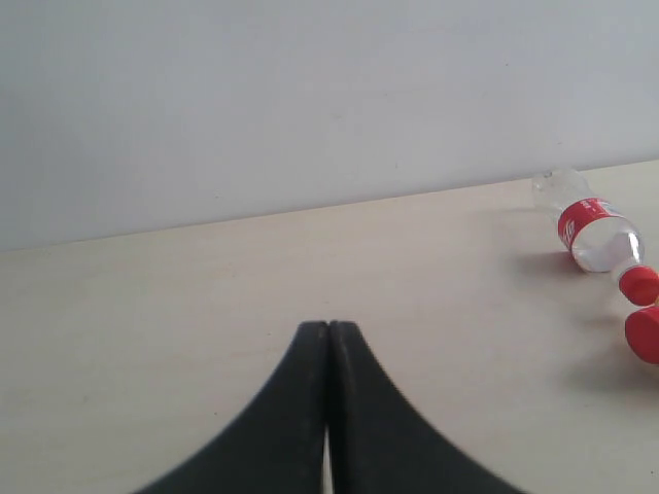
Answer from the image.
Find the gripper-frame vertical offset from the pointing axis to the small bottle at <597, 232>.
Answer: 10.5 centimetres down.
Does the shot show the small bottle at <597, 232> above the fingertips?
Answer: Yes.
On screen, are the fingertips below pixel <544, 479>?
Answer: No.
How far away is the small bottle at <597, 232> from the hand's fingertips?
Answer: 44.4 centimetres.
